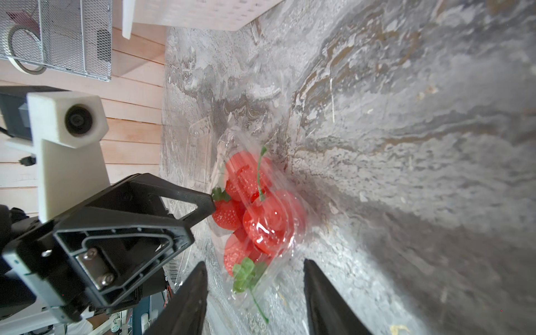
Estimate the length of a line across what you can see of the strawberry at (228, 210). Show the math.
True size ≈ 2.8 cm
Opposite edges: (228, 194), (228, 229)
Size in pixels = 229 − 194 = 35 px
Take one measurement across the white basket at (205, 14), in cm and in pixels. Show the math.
True size ≈ 10.6 cm
Opposite edges: (122, 19), (254, 19)
Size in pixels = 254 − 122 = 132 px
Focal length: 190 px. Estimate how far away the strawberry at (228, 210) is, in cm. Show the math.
Distance = focal length × true size / size in pixels = 190 × 2.8 / 35 = 15.2 cm
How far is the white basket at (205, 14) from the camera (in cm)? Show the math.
Distance = focal length × true size / size in pixels = 190 × 10.6 / 132 = 15.3 cm
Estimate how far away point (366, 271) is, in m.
0.102
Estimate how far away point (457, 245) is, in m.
0.074
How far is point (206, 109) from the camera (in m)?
0.293
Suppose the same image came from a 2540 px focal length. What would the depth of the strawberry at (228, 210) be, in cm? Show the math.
Distance = focal length × true size / size in pixels = 2540 × 2.8 / 35 = 203.2 cm
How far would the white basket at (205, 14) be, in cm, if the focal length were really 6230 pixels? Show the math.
Distance = focal length × true size / size in pixels = 6230 × 10.6 / 132 = 500.3 cm
